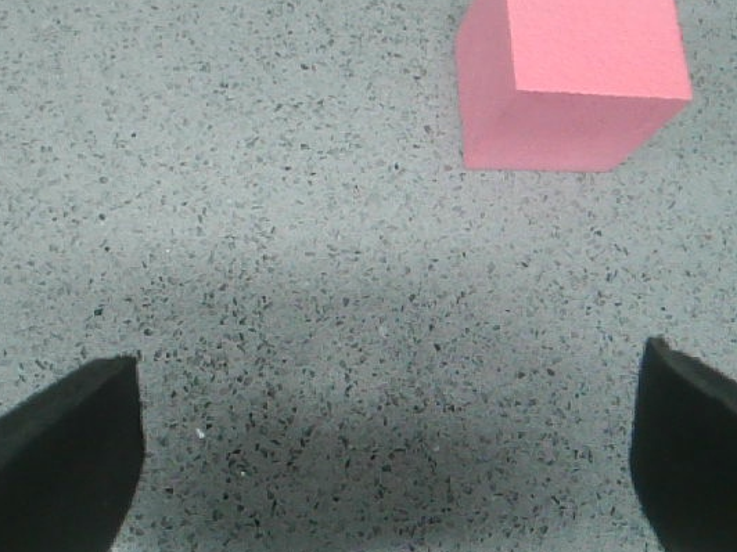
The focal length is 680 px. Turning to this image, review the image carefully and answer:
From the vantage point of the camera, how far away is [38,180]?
236 millimetres

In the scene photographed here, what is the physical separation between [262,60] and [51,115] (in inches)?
3.06

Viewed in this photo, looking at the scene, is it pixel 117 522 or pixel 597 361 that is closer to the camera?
pixel 117 522

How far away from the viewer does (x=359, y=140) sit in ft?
0.839

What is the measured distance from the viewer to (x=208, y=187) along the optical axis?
0.243 meters

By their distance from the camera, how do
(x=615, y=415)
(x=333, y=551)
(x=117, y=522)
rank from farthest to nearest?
(x=615, y=415)
(x=333, y=551)
(x=117, y=522)

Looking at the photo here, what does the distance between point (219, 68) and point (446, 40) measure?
0.092m

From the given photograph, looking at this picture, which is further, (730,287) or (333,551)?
(730,287)

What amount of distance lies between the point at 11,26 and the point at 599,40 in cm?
20.8

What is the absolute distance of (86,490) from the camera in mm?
83

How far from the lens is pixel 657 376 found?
3.64 inches

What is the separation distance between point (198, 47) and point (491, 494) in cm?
19.3

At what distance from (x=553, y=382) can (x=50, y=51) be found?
0.217 meters

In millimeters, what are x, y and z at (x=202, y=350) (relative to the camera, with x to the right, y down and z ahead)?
(-55, 25, 228)

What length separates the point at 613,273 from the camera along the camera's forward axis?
0.839 ft

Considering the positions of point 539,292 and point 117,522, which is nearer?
point 117,522

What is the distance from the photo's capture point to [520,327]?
0.245 m

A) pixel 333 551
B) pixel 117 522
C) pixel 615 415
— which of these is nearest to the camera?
pixel 117 522

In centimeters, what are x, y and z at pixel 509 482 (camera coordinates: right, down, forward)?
(4.7, 6.8, 23.0)

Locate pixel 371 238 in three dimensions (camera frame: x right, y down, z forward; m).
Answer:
(0.001, -0.014, 0.246)

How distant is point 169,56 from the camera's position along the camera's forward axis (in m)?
0.255

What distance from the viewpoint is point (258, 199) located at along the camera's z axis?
0.244m

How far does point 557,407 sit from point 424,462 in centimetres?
5.1
